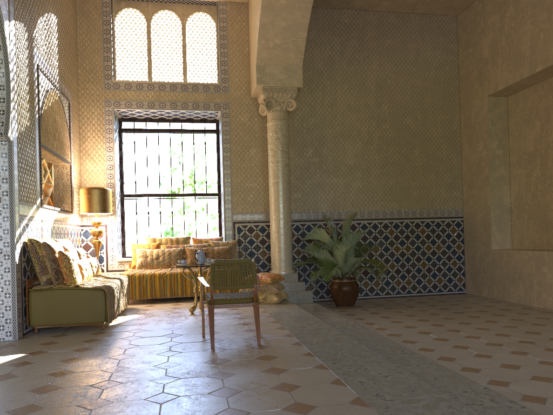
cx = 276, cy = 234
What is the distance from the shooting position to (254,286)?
6695 millimetres

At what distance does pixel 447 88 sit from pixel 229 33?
6.62 meters

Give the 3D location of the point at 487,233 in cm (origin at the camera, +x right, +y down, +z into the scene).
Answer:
(583, -3, 1322)

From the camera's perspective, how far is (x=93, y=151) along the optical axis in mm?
12437

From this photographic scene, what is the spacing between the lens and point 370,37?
13.9m

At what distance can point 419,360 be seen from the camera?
6300 mm

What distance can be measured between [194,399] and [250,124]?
985 cm

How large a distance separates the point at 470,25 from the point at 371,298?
8331mm

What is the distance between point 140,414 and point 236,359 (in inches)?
75.0

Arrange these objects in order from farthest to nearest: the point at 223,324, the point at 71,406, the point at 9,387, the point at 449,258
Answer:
the point at 449,258 → the point at 223,324 → the point at 9,387 → the point at 71,406

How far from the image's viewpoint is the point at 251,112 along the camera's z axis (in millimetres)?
13211

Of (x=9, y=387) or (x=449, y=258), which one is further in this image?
(x=449, y=258)

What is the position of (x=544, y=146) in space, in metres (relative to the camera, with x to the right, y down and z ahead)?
(6.65, -2.17, 11.88)

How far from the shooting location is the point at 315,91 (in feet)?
44.5

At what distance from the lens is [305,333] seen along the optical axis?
7353mm

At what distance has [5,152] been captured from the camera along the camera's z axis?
7433 millimetres

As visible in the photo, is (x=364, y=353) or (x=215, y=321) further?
(x=215, y=321)

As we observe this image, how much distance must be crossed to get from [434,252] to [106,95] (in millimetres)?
10162

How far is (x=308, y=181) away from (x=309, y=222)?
116 cm

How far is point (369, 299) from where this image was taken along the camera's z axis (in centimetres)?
1366

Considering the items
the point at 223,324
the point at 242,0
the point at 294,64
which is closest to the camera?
the point at 223,324

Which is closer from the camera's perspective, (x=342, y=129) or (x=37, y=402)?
(x=37, y=402)

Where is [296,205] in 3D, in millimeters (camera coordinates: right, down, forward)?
(568, -817, 13401)
